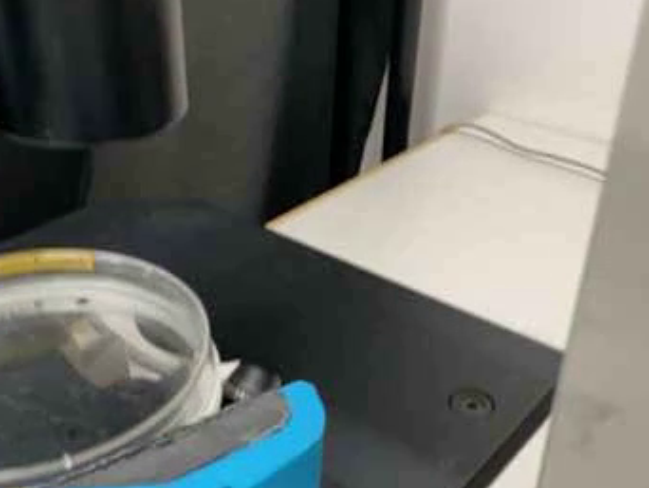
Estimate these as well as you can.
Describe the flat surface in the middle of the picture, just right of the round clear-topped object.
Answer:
a flat black platform
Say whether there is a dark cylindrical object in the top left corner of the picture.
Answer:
Yes, there is a dark cylindrical object in the top left corner.
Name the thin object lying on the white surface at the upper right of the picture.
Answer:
a grey cable
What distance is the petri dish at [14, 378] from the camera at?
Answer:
22.1 cm.
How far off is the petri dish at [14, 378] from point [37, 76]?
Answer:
8.5 cm.
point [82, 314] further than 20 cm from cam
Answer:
Yes.
